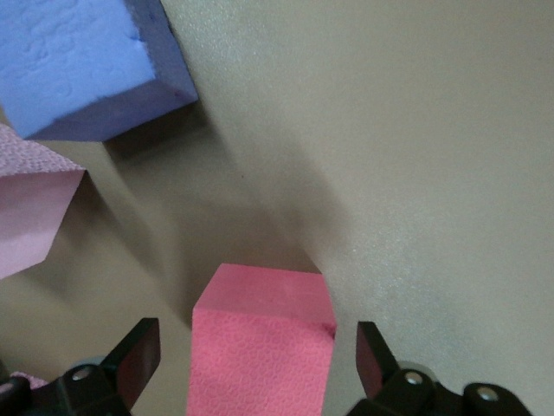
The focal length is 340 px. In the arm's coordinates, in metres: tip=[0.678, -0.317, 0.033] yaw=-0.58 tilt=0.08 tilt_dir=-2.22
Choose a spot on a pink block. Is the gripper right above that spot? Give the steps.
Pink block: at (264, 324)
Where the gripper would land: (258, 338)
Error right in the picture ≈ 0.005 m
Error up in the picture ≈ 0.019 m
Picture right, in the arm's axes = (cos(yaw), sin(yaw)) = (cos(-0.58), sin(-0.58)) = (0.836, -0.548)
Picture up, in the arm's axes = (-sin(yaw), cos(yaw)) = (0.548, 0.836)
Move = error right × picture right + error up × picture up = 0.005 × (0.836, -0.548) + 0.019 × (0.548, 0.836) = (0.015, 0.013) m
Target = tip + move = (0.678, -0.317) + (0.015, 0.013) = (0.693, -0.304) m
Length of the move = √(0.015² + 0.013²) = 0.01985 m
Lined up (within 0.02 m)? 0.01985 < 0.02, so yes
